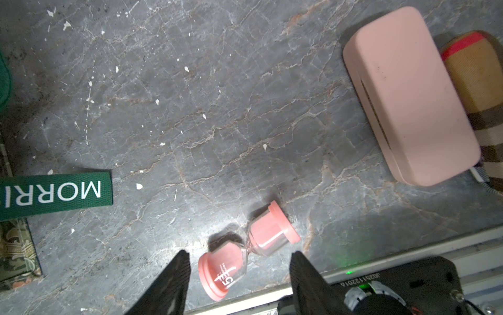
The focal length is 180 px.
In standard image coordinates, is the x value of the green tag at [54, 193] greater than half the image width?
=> no
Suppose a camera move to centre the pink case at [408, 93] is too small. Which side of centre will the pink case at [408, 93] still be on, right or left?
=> right
